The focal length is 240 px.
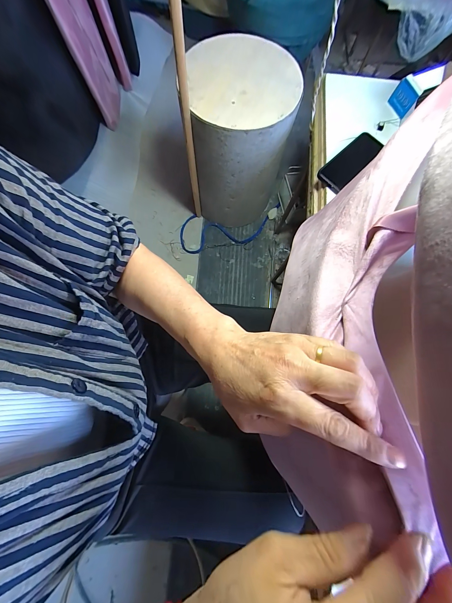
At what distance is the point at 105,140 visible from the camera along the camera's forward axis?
2.687 ft

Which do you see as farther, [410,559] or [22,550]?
[22,550]

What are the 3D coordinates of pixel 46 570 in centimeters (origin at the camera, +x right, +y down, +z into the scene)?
(-12.4, 18.6, 16.7)

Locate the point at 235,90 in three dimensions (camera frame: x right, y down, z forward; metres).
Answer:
(0.021, -0.478, 0.548)

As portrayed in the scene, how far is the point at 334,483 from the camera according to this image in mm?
166

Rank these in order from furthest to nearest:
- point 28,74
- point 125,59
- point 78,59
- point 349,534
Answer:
point 125,59 > point 78,59 > point 28,74 > point 349,534

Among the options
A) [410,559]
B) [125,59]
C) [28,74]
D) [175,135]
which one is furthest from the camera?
[175,135]

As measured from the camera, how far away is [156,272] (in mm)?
282

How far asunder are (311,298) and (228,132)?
1.626ft

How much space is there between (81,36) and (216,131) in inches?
14.88

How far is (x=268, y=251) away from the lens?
3.030ft

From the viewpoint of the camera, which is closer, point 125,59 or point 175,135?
point 125,59

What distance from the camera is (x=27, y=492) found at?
15.0 cm

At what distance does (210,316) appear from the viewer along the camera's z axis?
0.237 m

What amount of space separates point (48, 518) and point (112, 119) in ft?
3.156

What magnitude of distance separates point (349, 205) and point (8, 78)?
2.281 ft

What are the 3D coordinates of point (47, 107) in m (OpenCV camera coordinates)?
(-0.413, -0.449, 0.561)

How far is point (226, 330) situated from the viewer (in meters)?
0.225

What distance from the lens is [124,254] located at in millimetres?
268

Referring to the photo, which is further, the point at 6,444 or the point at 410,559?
the point at 6,444

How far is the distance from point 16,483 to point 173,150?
3.822 feet

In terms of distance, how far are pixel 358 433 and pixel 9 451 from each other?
22.5 centimetres

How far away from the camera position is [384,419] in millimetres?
170
